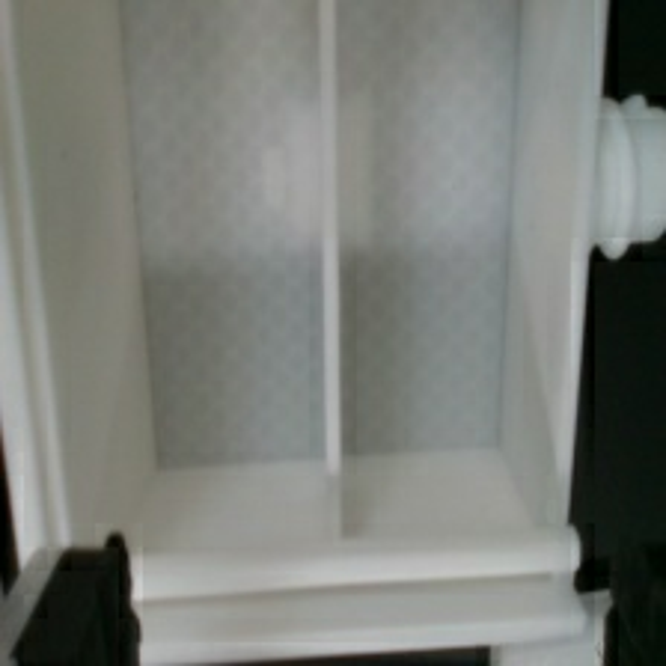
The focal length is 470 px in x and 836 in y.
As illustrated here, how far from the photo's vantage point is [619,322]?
0.166 meters

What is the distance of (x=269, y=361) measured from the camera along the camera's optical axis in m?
0.165

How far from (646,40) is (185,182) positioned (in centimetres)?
15.2

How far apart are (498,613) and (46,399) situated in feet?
0.363

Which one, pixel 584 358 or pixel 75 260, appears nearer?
pixel 75 260

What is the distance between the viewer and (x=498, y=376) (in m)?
0.168

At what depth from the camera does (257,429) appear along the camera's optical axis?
0.555 ft

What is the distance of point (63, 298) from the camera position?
4.39 inches

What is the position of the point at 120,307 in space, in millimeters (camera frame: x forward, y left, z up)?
(142, 65, 3)

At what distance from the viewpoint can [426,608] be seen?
0.118 metres

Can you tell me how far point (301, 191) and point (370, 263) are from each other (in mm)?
27

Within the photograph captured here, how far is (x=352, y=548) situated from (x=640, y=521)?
0.127 meters

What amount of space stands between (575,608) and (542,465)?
0.079 ft

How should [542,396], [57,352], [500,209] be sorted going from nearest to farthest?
[57,352], [542,396], [500,209]

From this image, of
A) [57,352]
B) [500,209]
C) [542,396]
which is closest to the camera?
[57,352]

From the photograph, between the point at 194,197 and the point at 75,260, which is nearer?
the point at 75,260

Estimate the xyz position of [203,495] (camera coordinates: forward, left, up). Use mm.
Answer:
(158, 45, -32)

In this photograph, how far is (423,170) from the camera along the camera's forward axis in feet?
0.510

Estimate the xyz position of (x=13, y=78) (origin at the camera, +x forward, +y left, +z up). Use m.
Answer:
(0.095, 0.066, 0.028)

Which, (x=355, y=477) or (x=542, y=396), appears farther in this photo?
(x=355, y=477)

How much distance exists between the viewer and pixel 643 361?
0.555 feet

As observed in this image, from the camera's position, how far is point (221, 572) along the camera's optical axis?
0.119 m

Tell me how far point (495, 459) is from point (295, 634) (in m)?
0.085
